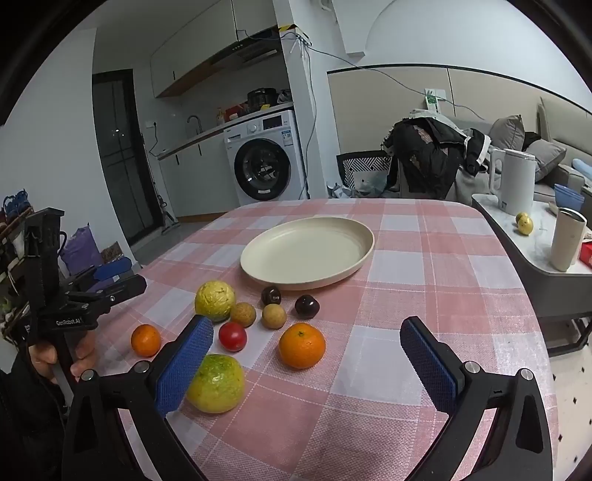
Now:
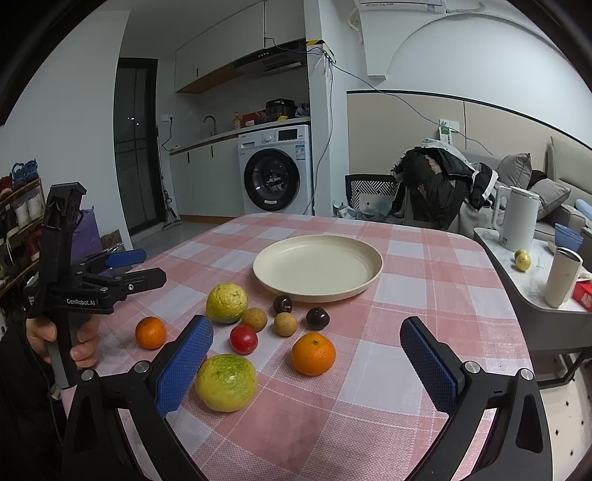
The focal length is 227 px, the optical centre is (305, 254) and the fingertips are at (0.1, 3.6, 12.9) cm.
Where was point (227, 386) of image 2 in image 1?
[211, 388]
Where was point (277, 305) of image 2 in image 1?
[265, 296]
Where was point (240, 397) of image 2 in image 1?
[226, 397]
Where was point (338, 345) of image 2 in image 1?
[331, 333]
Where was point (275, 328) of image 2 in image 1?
[264, 321]
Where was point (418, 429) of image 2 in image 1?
[419, 420]
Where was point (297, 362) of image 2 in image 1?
[285, 356]
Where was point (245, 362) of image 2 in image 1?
[229, 361]
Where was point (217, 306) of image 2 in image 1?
[204, 306]
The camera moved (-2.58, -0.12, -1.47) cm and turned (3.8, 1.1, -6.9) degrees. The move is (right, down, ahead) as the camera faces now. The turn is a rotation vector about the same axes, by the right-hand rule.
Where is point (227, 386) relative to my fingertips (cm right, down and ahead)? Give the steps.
Same point in image 1: (211, 388)
Lens distortion: too large to triangulate
Depth: about 14.6 cm
Right of the camera: about -6.1 cm
Down from the camera: about 10.2 cm
From the fingertips = (right, down, depth) - fingertips = (-6.1, 10.2, 14.6) - (0.1, 3.6, 12.9) = (-6.2, 6.6, 1.7) cm
Would the fingertips close on that exact spot? no
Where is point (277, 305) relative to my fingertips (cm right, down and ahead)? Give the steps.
Same point in image 1: (265, 296)
Lens distortion: small
With the camera's turn undone = (265, 296) rotated by (-3.8, -1.1, 6.9) degrees = (254, 306)
Disparity in x = 254 - 277 = -23 px
Pixels from centre = 254 - 305 = -51 px
Depth = (focal length * move right - pixels from centre * move ahead) / disparity = (227 * (-2.58) - (-51) * (-1.47)) / (-23) = (-585.66 - 74.97) / (-23) = -660.63 / (-23) = 28.7 cm
Right of the camera: about -3.7 cm
Down from the camera: about 6.5 cm
From the fingertips = (right, down, depth) - fingertips = (-3.7, 6.5, 28.7) - (0.1, 3.6, 12.9) = (-3.8, 2.9, 15.8) cm
Would the fingertips close on that exact spot? no
